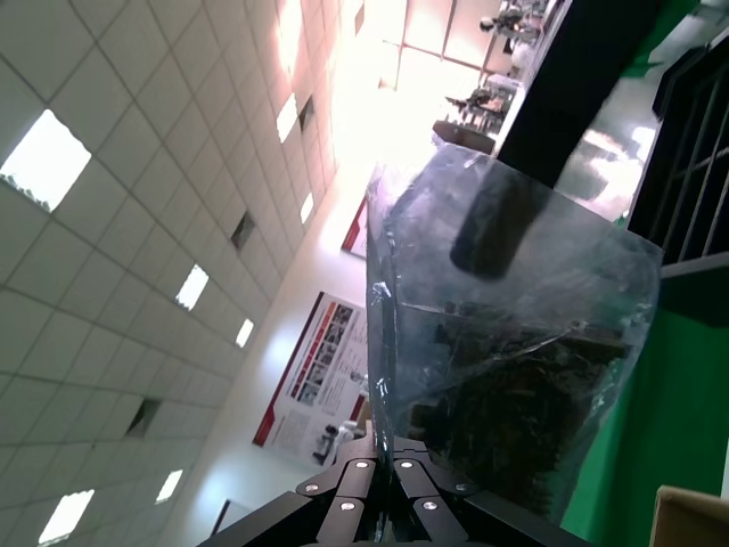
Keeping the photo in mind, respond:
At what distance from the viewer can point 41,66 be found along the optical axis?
2876mm

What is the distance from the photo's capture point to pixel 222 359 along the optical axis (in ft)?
24.32

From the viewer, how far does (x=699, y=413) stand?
76.5 centimetres

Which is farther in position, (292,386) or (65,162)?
(292,386)

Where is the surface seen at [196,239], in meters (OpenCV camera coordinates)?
(-1.996, -0.384, 5.399)

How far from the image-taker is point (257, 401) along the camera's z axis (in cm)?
821.2

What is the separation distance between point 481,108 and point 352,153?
3.20m

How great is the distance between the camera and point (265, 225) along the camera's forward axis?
23.644 ft

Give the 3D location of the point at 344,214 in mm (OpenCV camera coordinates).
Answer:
(-351, -1177, 9296)

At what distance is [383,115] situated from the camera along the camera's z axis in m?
9.95

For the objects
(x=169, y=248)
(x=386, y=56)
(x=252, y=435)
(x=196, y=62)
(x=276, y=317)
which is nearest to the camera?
(x=196, y=62)

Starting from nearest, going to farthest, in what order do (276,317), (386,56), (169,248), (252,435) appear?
(169,248), (252,435), (276,317), (386,56)

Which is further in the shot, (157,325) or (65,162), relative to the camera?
(157,325)

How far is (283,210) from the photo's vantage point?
762.1 cm

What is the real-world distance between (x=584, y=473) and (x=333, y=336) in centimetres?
787.4

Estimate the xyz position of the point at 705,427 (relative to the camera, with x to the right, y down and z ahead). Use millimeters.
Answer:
(588, 267, 755)

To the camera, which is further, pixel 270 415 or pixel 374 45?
pixel 374 45

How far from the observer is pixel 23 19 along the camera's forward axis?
2678 mm

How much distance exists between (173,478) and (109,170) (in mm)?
5455

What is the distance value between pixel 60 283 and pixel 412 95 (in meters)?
8.51

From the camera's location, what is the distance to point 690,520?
0.34 metres

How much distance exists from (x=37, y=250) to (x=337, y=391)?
581.9cm

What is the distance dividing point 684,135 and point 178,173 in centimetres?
472.0
